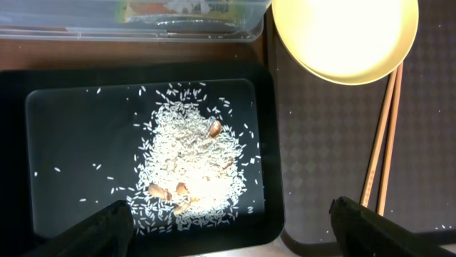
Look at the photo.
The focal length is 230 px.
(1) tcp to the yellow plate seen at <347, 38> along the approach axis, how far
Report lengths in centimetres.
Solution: 23.8 cm
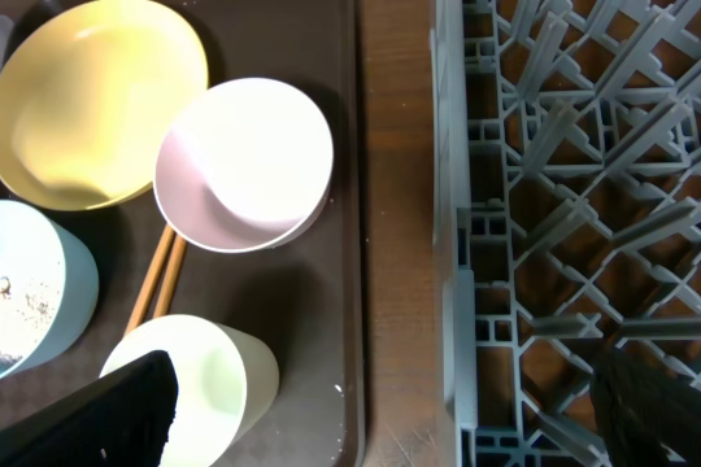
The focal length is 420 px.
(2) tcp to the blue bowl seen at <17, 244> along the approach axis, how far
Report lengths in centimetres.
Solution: 19.5 cm
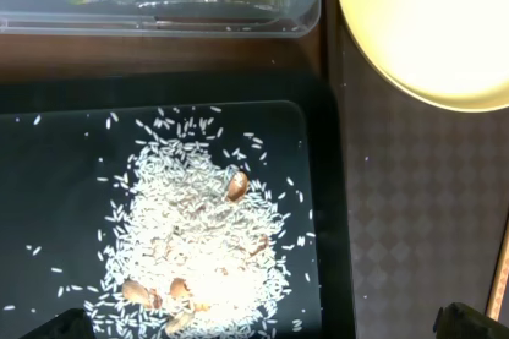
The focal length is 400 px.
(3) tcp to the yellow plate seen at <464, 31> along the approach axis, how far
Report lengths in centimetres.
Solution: 23.8 cm
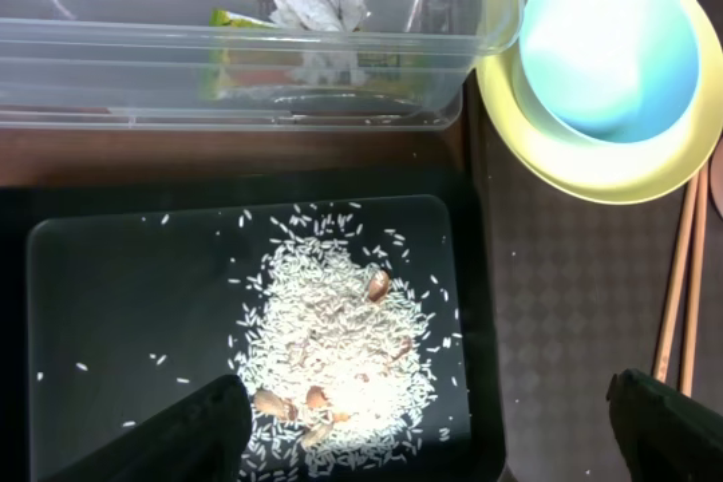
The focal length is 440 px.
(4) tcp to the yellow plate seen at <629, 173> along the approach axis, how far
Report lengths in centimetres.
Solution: 22.5 cm
